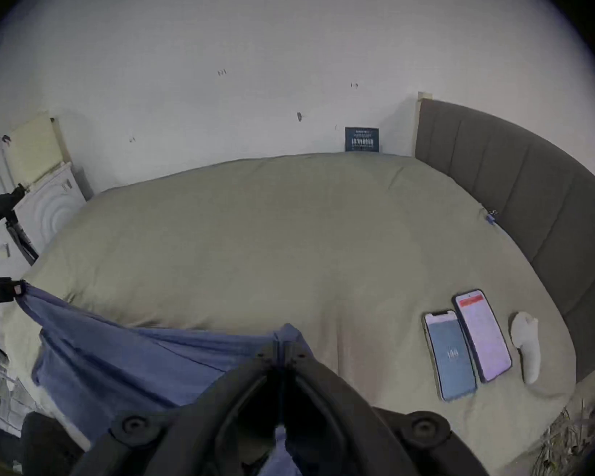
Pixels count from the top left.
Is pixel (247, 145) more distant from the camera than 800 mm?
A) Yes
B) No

A) Yes

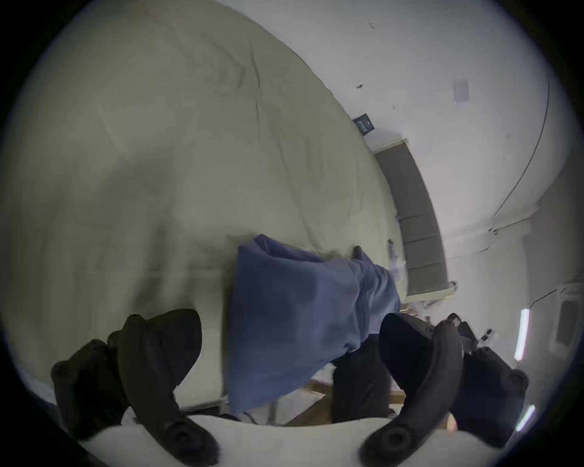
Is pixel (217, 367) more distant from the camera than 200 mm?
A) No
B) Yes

A) No

